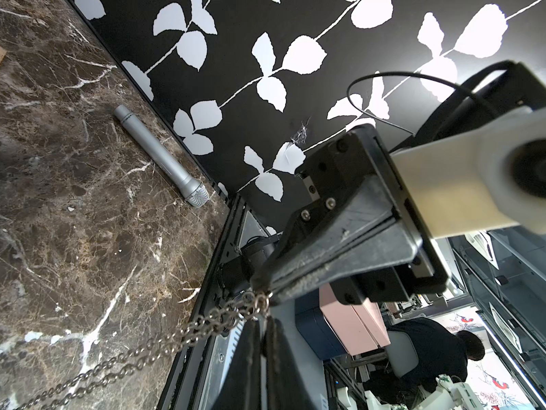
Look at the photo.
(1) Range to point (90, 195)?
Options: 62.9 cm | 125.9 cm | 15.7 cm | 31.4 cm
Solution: 31.4 cm
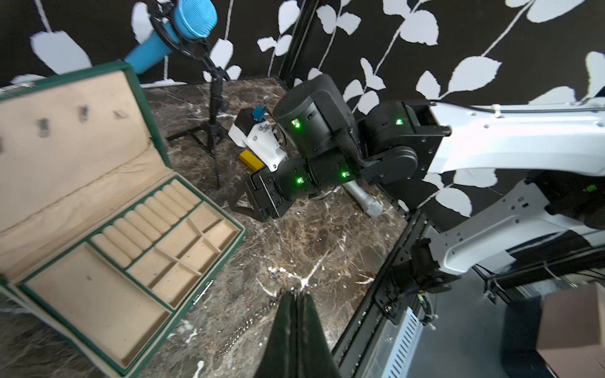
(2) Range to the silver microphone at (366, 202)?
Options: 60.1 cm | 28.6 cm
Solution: 60.1 cm
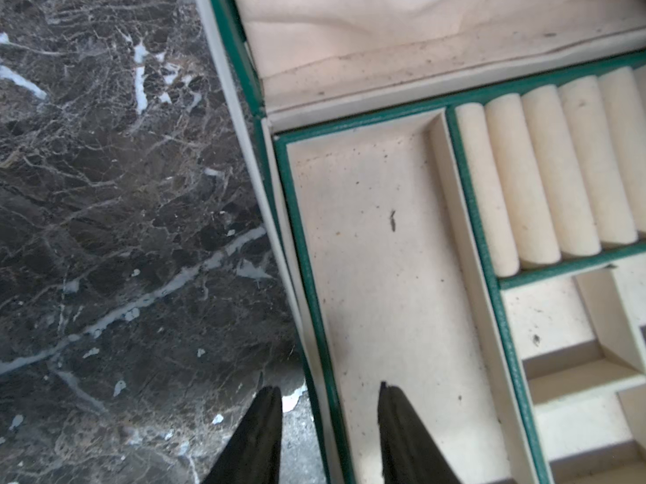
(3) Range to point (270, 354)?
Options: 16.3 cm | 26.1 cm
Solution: 16.3 cm
